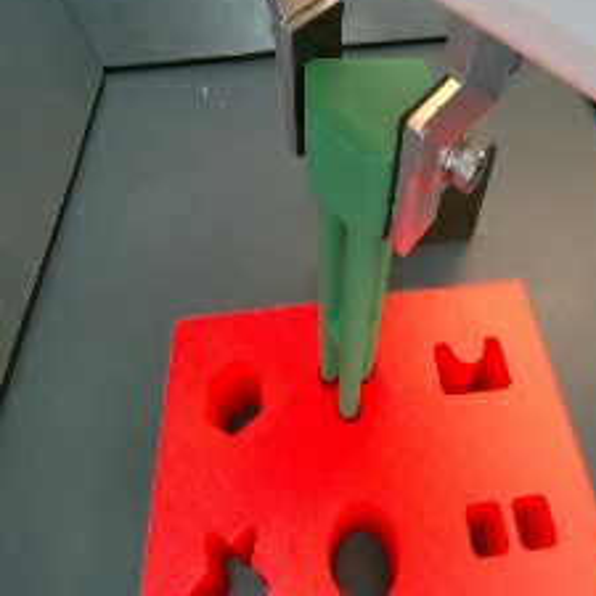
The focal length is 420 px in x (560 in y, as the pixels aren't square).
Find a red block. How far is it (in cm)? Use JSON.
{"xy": [470, 472], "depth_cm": 21.9}
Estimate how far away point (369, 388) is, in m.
0.242
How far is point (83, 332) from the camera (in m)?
0.320
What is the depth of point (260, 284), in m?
0.338
